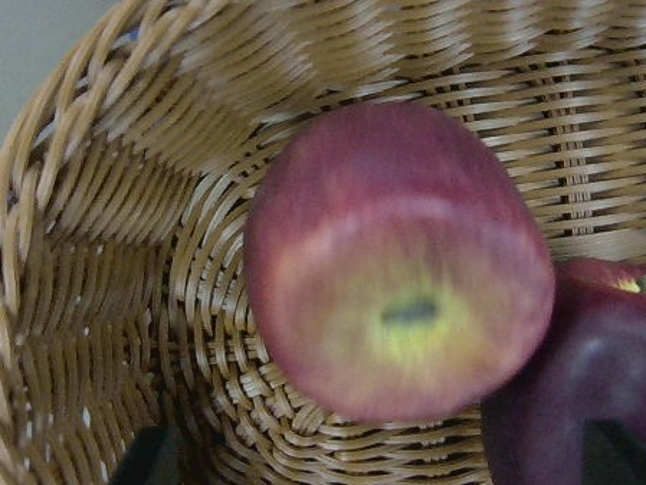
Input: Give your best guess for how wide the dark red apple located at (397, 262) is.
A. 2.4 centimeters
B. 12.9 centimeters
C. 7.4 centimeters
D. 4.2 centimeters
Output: C. 7.4 centimeters
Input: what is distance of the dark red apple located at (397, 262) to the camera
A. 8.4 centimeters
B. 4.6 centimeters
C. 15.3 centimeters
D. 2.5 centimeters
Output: C. 15.3 centimeters
